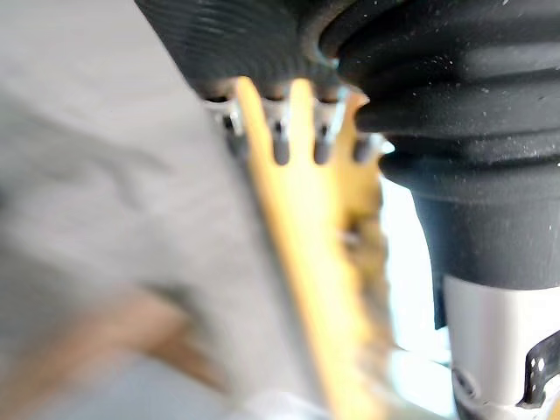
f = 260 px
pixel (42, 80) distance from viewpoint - 40.6 cm
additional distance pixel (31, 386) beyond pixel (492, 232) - 31.0 cm
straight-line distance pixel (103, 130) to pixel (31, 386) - 41.5 cm
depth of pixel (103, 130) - 47.1 cm
